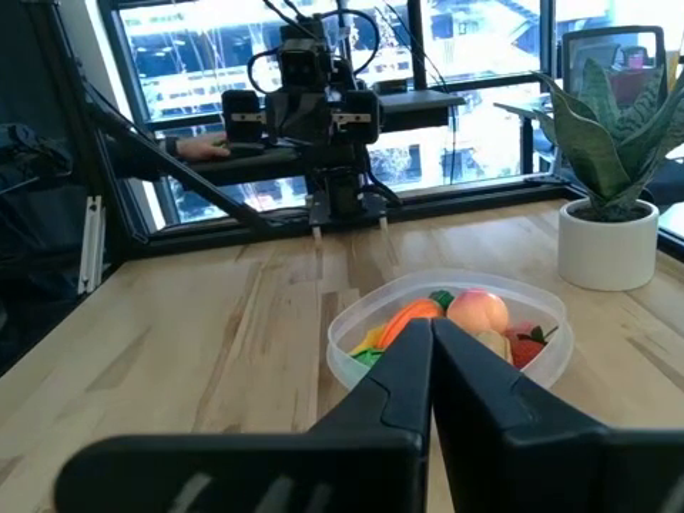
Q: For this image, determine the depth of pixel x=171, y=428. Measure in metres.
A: approx. 0.372 m
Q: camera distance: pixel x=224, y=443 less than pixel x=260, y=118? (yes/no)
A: yes
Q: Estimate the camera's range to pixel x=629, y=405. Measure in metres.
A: approx. 0.317 m
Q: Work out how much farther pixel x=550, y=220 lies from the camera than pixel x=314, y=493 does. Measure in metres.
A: approx. 0.657 m
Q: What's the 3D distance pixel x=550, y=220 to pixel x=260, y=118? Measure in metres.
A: approx. 0.454 m
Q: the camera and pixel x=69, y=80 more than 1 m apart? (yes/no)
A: no
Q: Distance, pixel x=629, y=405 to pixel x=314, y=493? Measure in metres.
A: approx. 0.363 m
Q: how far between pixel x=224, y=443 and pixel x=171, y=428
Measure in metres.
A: approx. 0.377 m
